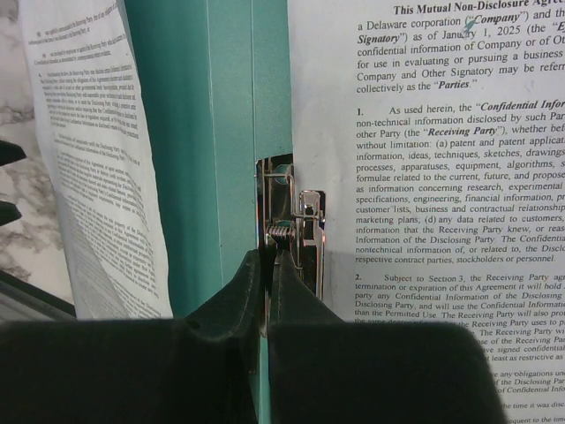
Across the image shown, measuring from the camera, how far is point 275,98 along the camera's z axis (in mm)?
144

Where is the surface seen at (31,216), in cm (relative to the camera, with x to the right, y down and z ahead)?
(-31.5, 0.4, 42.6)

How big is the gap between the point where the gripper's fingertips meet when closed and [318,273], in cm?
2.1

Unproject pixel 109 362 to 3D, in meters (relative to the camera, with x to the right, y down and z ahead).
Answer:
(-0.016, 0.014, 0.031)

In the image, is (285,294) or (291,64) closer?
(285,294)

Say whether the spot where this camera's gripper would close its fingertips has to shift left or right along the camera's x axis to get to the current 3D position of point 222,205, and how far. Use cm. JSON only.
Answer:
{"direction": "left", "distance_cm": 2.3}

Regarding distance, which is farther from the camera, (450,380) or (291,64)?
(291,64)

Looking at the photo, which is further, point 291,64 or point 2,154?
point 2,154

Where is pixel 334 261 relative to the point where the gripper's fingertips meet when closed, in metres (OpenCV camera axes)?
(0.027, 0.001, 0.002)

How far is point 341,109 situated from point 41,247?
44.7 centimetres

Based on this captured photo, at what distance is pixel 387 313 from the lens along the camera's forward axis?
151mm

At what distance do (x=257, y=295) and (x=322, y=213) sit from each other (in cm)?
6.1

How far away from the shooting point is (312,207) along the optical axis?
146mm

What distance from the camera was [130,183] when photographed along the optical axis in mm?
190

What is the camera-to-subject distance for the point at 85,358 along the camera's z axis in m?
0.032

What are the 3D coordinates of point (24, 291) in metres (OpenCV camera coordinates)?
(-0.361, 0.107, 0.474)

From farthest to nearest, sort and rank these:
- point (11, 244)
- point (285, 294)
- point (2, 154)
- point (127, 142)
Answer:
point (11, 244) → point (2, 154) → point (127, 142) → point (285, 294)

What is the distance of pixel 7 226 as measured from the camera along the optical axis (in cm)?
45.5

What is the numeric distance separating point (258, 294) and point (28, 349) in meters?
0.066

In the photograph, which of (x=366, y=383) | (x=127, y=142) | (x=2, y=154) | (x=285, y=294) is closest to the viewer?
(x=366, y=383)

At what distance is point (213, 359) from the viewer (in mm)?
45

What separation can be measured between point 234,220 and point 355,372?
13.4 cm

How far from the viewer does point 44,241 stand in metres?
0.426

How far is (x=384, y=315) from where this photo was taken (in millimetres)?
151

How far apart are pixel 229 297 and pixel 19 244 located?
489 millimetres

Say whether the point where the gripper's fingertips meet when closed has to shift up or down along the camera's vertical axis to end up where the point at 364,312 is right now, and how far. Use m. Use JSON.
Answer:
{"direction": "down", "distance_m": 0.024}

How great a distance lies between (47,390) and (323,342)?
0.025 m
